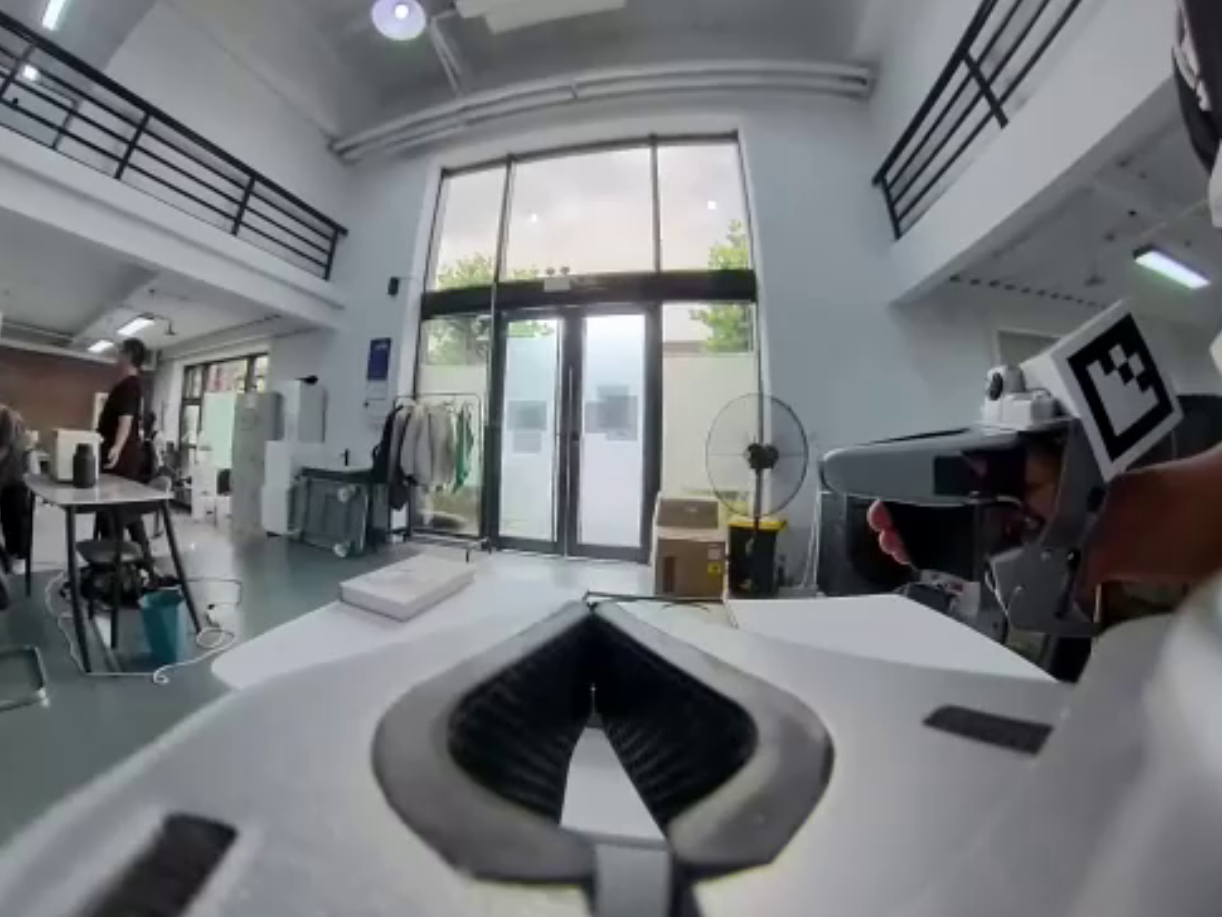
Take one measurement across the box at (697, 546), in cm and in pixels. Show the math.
True size: about 50.3 cm
Endpoints: (653, 546), (724, 546)
Size in the image = 724 - 653 = 71 px
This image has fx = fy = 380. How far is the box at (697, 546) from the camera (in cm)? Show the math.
Depth = focal length * true size / size in the image = 380 * 50.3 / 71 = 269.2 cm
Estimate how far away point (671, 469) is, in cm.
348.2
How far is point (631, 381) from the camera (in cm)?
363.3
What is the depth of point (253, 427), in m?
3.717
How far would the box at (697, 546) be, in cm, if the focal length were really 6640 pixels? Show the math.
Depth = focal length * true size / size in the image = 6640 * 50.3 / 71 = 4704.1 cm
